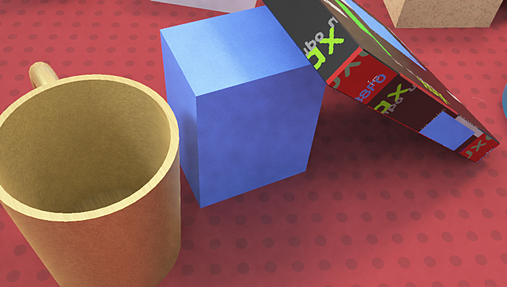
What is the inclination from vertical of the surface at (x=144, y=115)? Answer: 2 degrees
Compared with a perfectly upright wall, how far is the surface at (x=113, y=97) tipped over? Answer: 2 degrees
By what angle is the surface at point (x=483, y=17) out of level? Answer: 90 degrees
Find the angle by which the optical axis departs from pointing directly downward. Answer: 40 degrees
